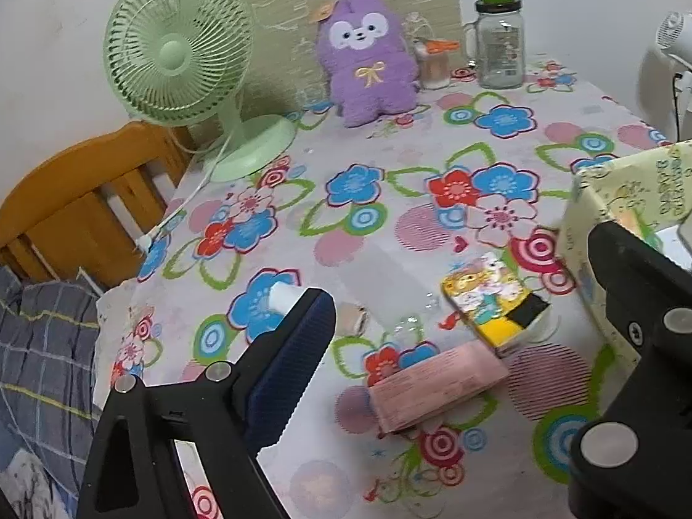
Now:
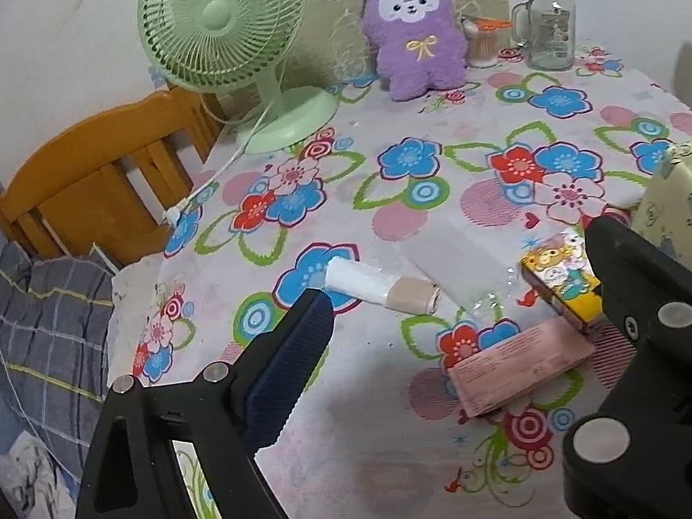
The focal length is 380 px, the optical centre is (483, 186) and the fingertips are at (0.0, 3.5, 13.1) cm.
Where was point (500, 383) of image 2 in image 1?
[414, 402]
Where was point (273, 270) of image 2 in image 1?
[228, 294]
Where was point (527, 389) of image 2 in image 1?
[439, 409]
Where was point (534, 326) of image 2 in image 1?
[451, 349]
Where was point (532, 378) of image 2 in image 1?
[443, 399]
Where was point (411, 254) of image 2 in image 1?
[346, 279]
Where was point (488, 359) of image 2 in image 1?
[405, 379]
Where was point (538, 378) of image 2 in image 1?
[449, 399]
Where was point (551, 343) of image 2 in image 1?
[465, 365]
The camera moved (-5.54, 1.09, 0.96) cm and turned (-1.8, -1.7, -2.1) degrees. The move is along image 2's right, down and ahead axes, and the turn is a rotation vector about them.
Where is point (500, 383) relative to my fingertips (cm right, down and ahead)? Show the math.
Match in image 1: (414, 402)
Lens distortion: too large to triangulate
Estimated depth ≈ 21.7 cm
Right of the camera ≈ 1.1 cm
Down from the camera ≈ 12.4 cm
From the fingertips = (right, down, depth) - fingertips = (1.1, 12.4, 21.7) - (0.0, 3.5, 13.1) = (1.1, 8.9, 8.6) cm
Between the fingers? no
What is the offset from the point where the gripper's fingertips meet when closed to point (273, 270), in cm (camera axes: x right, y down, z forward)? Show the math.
Match in image 1: (228, 294)
Lens distortion: too large to triangulate
Estimated depth ≈ 30.8 cm
Right of the camera ≈ -19.4 cm
Down from the camera ≈ 7.8 cm
From the fingertips = (right, down, depth) - fingertips = (-19.4, 7.8, 30.8) - (0.0, 3.5, 13.1) = (-19.4, 4.3, 17.7) cm
Between the fingers? no
